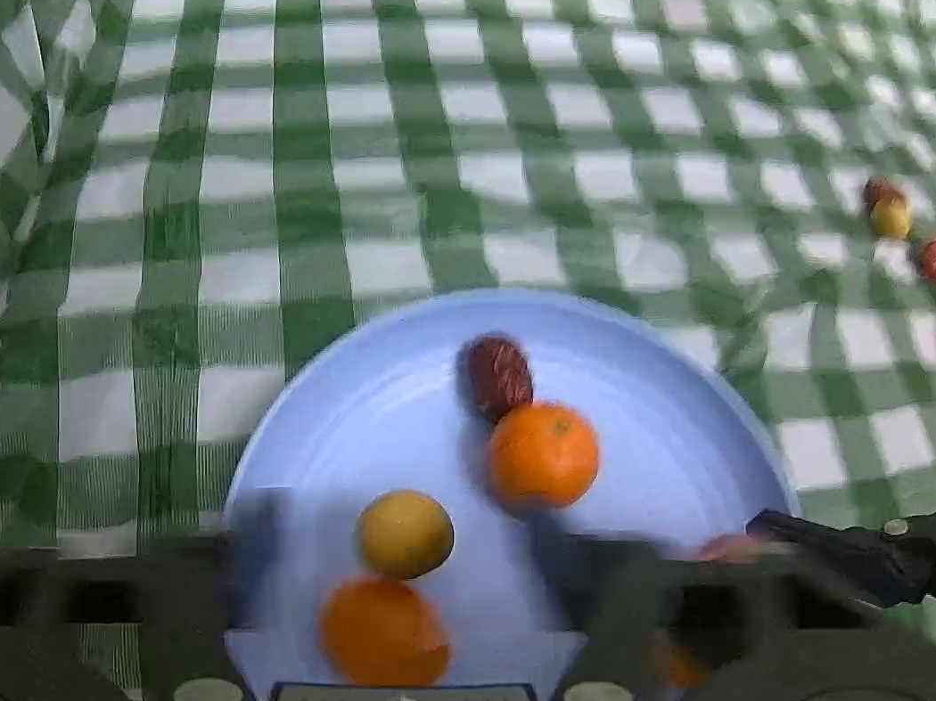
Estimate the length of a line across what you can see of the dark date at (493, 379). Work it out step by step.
Actual size ≈ 2.4 cm
Endpoints: (466, 387), (530, 369)
Apparent size = √((530 − 466)² + (387 − 369)²) = 66 px
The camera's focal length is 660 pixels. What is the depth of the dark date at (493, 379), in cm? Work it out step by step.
Depth = focal length × actual size / apparent size = 660 × 2.4 / 66 = 24.0 cm
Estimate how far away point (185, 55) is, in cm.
34.7
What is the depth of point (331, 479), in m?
0.217
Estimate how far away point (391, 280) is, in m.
0.273
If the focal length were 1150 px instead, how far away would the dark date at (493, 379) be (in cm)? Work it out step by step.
Depth = focal length × actual size / apparent size = 1150 × 2.4 / 66 = 41.8 cm
